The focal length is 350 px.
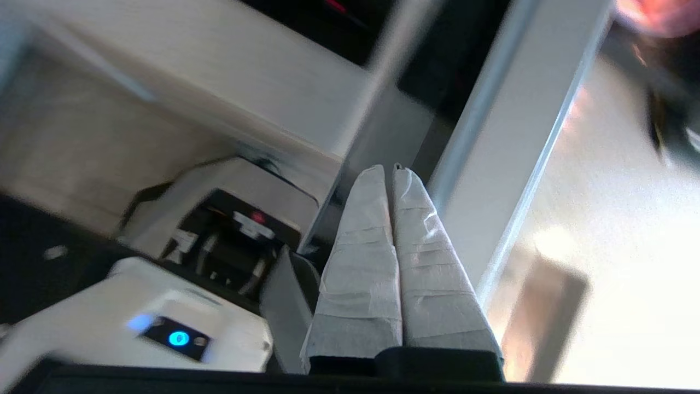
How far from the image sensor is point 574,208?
0.462 m

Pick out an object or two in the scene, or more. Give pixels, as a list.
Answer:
- long silver strip [519,126]

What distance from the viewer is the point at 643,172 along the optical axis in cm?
48.6

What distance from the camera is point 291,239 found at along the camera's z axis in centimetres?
99.0

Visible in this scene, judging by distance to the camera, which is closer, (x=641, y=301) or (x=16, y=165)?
(x=641, y=301)

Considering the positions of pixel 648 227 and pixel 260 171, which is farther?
pixel 260 171

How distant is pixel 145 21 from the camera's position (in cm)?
34.3

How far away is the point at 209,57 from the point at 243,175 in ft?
2.087

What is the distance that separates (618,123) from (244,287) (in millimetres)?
909

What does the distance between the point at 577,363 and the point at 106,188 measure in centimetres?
129.2

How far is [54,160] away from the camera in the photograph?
1093 mm

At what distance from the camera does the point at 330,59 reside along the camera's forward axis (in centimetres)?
38.0

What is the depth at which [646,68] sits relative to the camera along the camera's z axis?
1.372 ft

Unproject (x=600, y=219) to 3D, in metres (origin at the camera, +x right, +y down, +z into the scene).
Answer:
(0.339, 0.029, 0.473)

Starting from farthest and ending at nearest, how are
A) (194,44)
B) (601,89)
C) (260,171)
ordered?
(260,171)
(601,89)
(194,44)

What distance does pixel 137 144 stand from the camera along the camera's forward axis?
112.1 cm

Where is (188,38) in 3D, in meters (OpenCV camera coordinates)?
(-0.163, -0.161, 0.352)

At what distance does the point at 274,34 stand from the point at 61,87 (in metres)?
1.101
